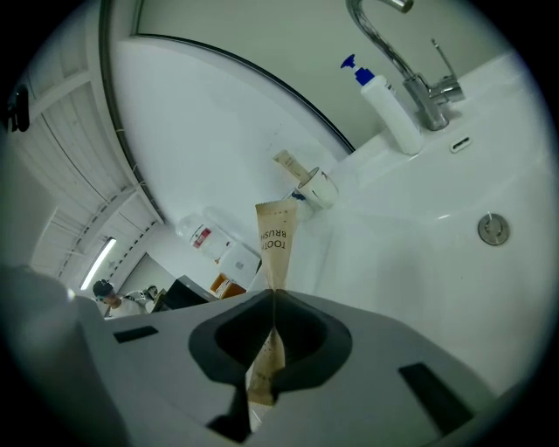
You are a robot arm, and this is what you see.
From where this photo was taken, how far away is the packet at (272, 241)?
0.120 metres.
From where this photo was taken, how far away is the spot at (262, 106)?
0.299 metres.
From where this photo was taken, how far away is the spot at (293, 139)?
0.339 metres.
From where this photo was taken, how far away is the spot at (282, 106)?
0.292 metres.
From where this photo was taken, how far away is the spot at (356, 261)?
0.216 metres.
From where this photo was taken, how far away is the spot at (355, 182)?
0.283 metres.
